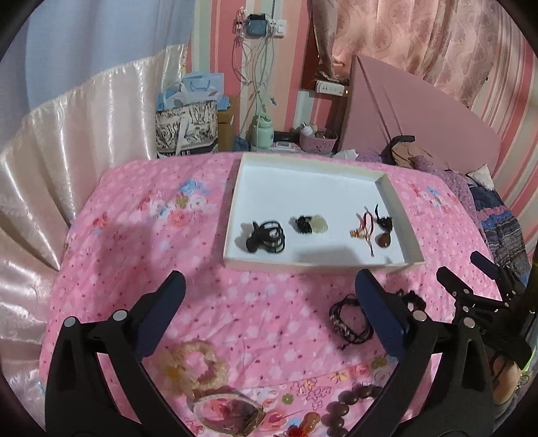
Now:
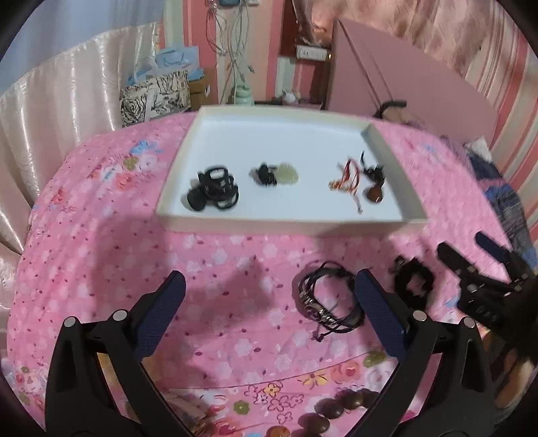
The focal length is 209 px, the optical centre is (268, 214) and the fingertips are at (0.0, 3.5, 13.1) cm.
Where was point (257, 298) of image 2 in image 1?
[299, 320]
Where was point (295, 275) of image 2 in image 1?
[326, 303]
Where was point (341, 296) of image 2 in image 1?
[357, 318]
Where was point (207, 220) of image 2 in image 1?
[262, 262]
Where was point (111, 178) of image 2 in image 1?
[166, 215]
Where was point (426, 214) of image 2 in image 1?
[423, 257]
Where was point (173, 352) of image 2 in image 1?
[237, 361]
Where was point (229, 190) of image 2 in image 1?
[279, 239]
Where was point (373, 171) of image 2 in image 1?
[384, 220]
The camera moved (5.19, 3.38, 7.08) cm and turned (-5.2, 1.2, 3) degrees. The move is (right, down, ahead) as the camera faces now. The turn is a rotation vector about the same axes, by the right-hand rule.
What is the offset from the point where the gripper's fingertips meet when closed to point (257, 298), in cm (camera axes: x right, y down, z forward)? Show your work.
Same point in image 1: (299, 320)
Lens distortion: too large to triangulate
Depth ≈ 18.0 cm
Right of the camera ≈ -1.0 cm
Down from the camera ≈ 7.8 cm
From the fingertips = (right, down, depth) − fingertips = (-1.0, 7.8, 18.0) − (0.0, 3.5, 13.1) = (-1.0, 4.3, 4.9) cm
Would closing now pinch that exact spot? no
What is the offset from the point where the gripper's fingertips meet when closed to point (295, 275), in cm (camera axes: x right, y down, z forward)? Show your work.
Same point in image 1: (326, 303)
Lens distortion: too large to triangulate
Depth ≈ 19.7 cm
Right of the camera ≈ 2.6 cm
Down from the camera ≈ 6.0 cm
From the fingertips = (right, down, depth) − fingertips = (2.6, 6.0, 19.7) − (0.0, 3.5, 13.1) = (2.6, 2.5, 6.6) cm
Would closing now pinch that exact spot? no
